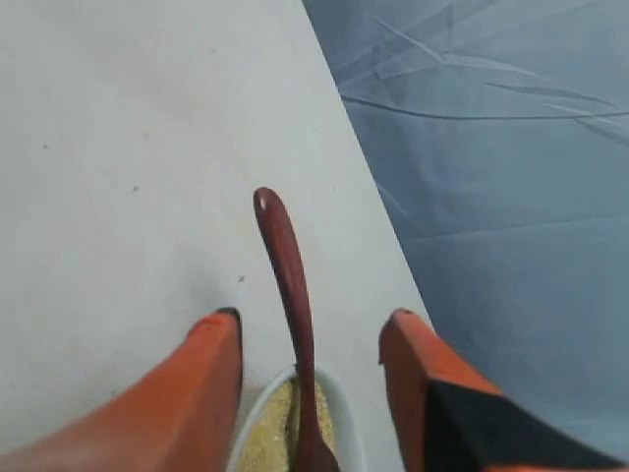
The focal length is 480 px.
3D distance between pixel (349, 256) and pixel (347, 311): 46 mm.
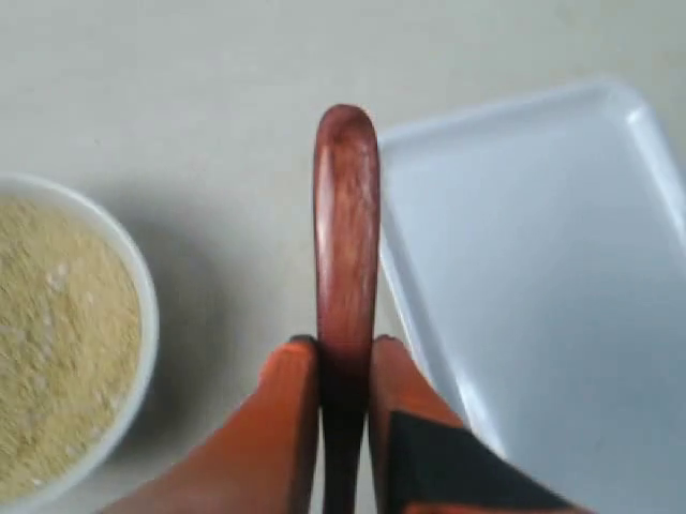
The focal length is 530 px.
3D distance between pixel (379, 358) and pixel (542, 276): 210 mm.
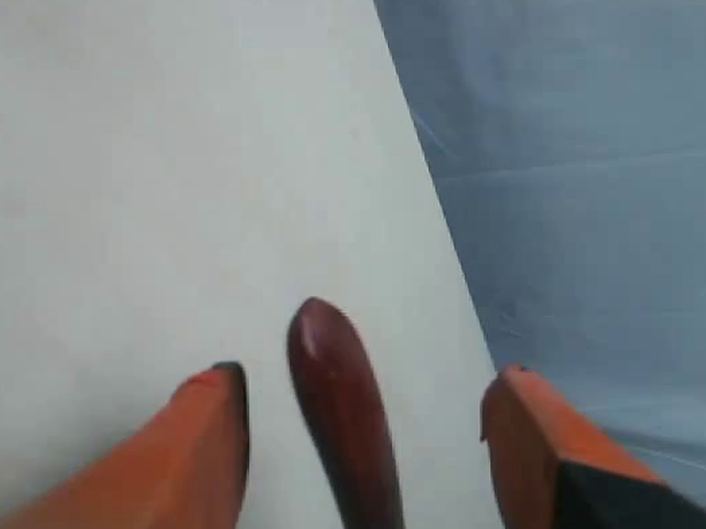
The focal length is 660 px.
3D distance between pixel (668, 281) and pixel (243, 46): 592 mm.
